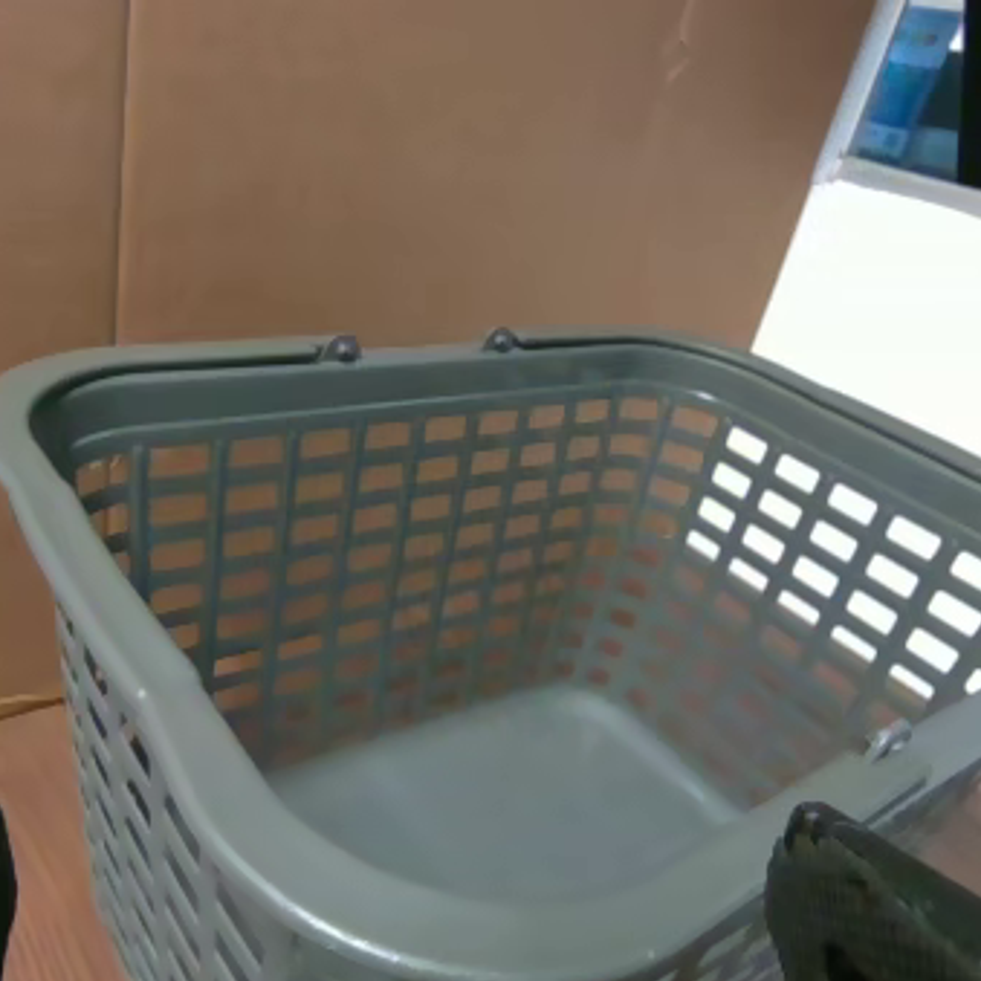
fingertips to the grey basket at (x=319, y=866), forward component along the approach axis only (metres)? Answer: 0.059 metres
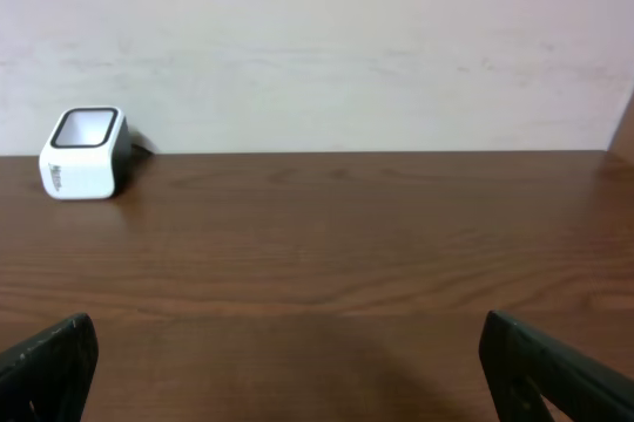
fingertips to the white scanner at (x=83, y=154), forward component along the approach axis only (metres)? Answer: 0.364 metres
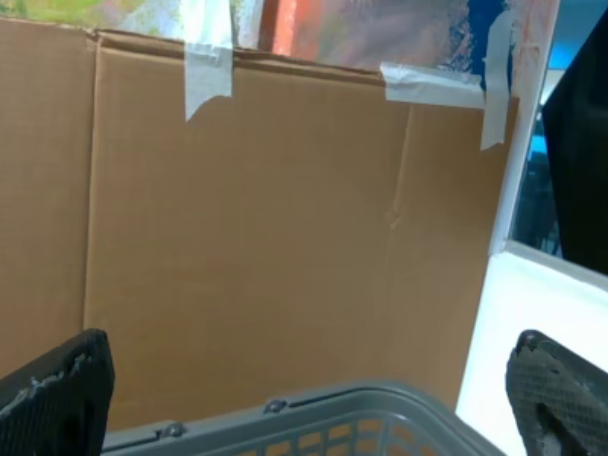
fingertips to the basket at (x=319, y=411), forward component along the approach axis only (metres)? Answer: 0.263 metres
